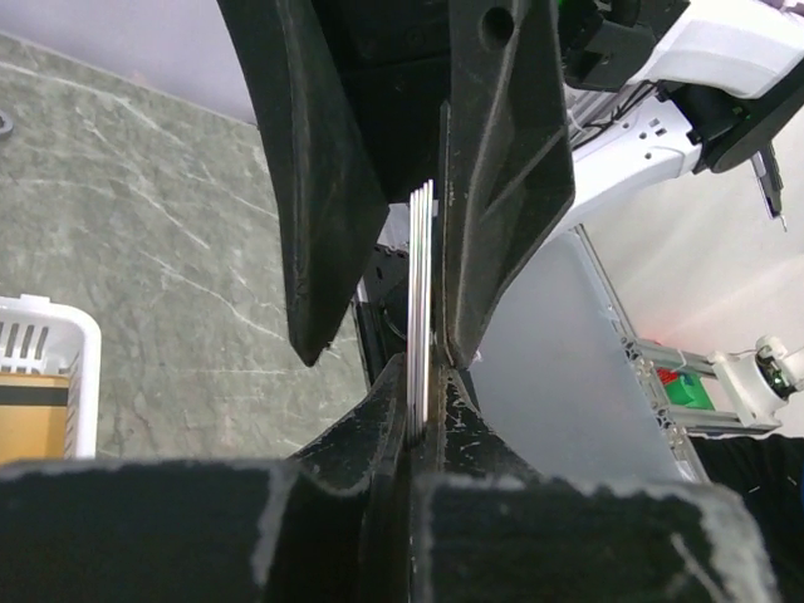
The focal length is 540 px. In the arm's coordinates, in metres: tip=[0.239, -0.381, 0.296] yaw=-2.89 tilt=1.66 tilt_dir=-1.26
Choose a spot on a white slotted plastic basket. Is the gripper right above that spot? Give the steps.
White slotted plastic basket: pixel (30, 336)
Where the gripper would land: (427, 368)
Error right in the image ≈ -0.132 m
Error up in the image ≈ 0.126 m
Image right, in the arm's axes = (cos(yaw), sin(yaw)) = (cos(-2.89), sin(-2.89)) = (-0.969, -0.249)
Image up, in the arm's axes = (-sin(yaw), cos(yaw)) = (0.249, -0.969)
Move = error right × image right + error up × image up = -0.132 × (-0.969, -0.249) + 0.126 × (0.249, -0.969) = (0.159, -0.089) m
Target = tip + move = (0.239, -0.381) + (0.159, -0.089) = (0.398, -0.470) m
Length of the move = √(0.159² + (-0.089)²) = 0.182 m
Lined up (within 0.02 m)? 0.182 ≥ 0.02, so no
